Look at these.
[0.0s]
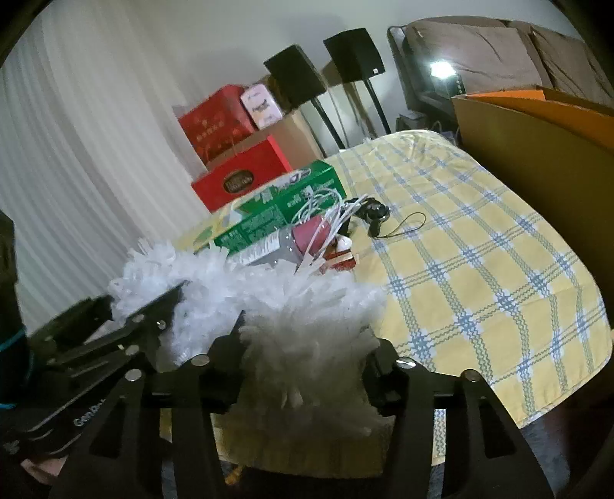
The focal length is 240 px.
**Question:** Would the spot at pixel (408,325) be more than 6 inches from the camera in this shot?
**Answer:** no

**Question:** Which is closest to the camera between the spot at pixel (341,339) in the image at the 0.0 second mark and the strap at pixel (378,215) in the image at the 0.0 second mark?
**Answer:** the spot at pixel (341,339) in the image at the 0.0 second mark

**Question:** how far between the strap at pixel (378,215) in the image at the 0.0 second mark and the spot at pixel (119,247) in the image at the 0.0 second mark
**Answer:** 24.4 inches

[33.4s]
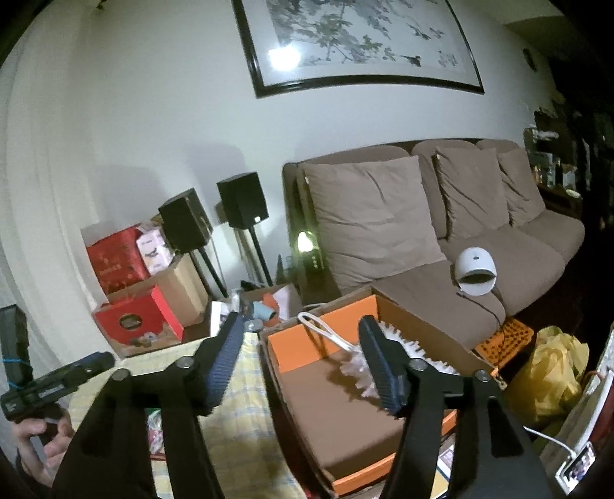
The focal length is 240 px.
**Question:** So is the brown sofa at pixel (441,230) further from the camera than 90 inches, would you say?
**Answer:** no

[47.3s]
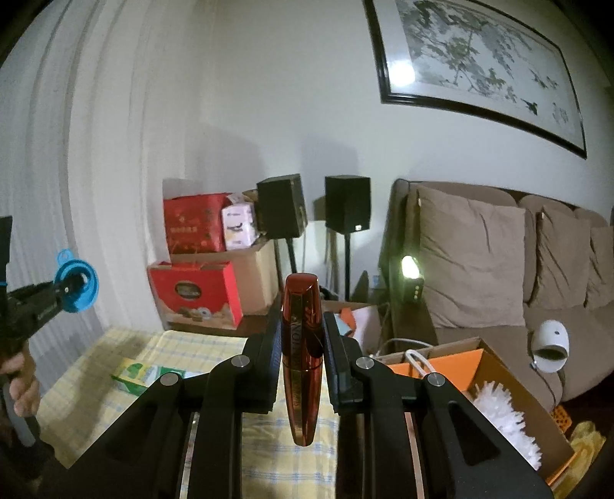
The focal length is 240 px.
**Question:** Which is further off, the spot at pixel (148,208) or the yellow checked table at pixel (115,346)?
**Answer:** the spot at pixel (148,208)

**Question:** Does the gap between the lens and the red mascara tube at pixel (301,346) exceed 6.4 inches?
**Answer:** no

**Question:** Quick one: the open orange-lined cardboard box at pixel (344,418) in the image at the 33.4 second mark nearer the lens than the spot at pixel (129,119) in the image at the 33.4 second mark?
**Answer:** yes

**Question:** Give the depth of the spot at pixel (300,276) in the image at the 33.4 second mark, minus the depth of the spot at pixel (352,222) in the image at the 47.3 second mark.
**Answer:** -5.5 inches

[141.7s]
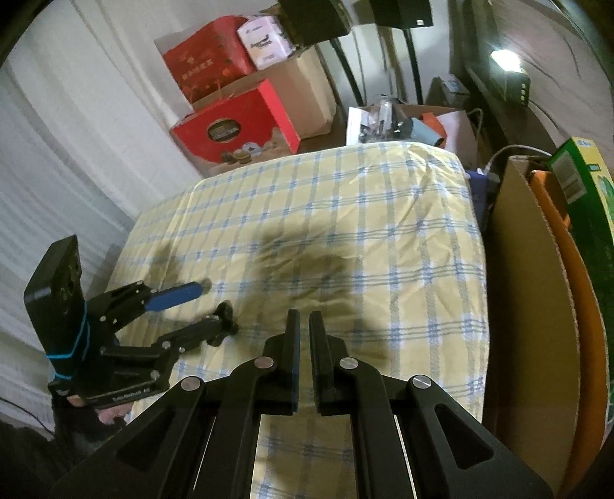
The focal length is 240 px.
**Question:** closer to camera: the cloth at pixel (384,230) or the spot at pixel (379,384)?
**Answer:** the spot at pixel (379,384)

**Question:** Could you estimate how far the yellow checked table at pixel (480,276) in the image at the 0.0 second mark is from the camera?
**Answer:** 4.7 inches

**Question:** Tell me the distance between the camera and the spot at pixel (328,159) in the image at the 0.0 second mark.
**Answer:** 16.2 inches

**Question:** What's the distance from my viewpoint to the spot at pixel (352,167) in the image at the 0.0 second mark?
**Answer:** 13.3 inches

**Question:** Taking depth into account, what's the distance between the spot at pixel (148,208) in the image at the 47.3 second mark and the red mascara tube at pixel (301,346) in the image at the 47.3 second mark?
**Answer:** 33.9 inches

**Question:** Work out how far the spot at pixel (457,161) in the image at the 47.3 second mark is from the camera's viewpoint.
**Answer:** 35.0 inches

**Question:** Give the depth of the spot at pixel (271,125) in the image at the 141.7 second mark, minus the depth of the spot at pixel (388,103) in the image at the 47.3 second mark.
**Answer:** -13.0 inches

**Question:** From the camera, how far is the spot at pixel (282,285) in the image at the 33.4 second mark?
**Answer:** 36.7 inches

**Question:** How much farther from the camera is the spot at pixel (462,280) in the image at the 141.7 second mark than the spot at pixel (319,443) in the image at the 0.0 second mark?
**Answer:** 2.2 inches

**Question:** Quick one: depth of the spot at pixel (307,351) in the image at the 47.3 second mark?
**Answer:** 3.9 inches

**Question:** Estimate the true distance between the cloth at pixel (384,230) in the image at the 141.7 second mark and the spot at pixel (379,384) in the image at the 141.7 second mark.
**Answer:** 6.4 inches

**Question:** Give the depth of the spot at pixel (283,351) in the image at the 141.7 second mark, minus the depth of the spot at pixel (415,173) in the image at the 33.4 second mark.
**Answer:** -34.4 inches

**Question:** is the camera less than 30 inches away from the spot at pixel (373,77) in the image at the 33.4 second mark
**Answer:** no

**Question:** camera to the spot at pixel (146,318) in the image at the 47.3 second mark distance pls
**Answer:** 26.2 inches

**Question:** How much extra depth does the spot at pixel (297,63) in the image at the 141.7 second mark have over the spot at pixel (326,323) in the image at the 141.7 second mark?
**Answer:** 11.0 inches

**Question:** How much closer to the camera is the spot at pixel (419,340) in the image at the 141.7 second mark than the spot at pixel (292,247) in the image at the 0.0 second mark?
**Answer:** 1.8 inches

